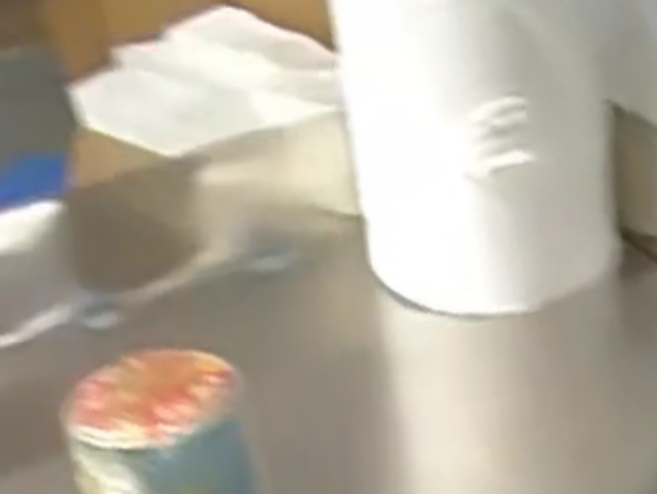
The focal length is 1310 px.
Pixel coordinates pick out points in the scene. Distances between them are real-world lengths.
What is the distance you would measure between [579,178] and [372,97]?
176mm

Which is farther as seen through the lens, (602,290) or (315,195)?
(315,195)

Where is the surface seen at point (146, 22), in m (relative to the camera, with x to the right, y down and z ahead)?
(-0.339, -0.422, 2.534)

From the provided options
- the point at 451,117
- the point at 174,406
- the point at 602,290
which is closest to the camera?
the point at 174,406

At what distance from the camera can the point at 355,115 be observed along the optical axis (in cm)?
96.7

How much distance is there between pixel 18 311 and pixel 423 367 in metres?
0.279

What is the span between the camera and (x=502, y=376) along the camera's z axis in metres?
0.891

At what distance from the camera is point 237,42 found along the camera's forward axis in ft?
7.666

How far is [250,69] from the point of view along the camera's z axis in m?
2.282

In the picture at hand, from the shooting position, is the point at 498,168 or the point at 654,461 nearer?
the point at 498,168

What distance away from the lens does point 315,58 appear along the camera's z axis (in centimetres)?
219.2

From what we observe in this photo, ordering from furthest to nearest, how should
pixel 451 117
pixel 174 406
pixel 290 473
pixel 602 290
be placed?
1. pixel 290 473
2. pixel 602 290
3. pixel 451 117
4. pixel 174 406

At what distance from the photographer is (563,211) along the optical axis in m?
0.829

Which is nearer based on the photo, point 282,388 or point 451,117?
point 451,117

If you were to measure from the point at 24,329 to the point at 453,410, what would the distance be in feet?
0.978

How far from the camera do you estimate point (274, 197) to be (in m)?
1.038

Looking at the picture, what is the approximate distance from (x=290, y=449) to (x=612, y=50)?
360mm

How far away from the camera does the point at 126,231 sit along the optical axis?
1.099 meters

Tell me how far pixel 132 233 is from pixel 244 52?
1.261m

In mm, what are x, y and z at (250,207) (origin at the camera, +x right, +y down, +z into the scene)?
(-61, -31, 1053)

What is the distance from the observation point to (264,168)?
103.3cm

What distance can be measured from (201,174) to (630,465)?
1.295 ft

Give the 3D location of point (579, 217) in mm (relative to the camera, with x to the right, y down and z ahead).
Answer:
(161, -19, 831)
